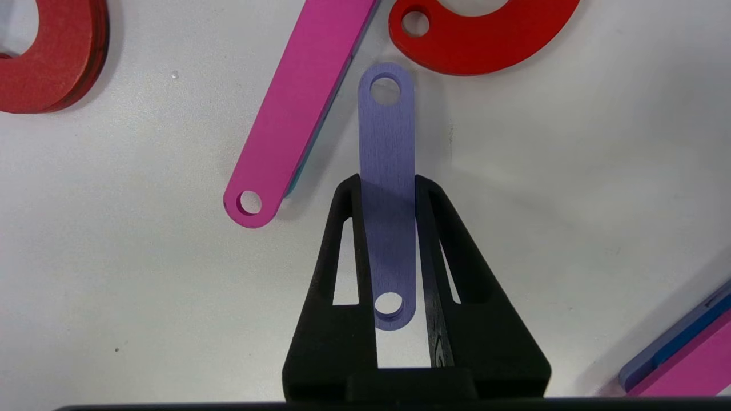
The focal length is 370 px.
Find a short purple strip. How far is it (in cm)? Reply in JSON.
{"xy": [386, 132], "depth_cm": 11.9}
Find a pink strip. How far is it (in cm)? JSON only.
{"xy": [302, 103], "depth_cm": 12.6}
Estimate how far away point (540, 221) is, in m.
0.138
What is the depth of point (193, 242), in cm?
15.4
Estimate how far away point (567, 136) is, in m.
0.131
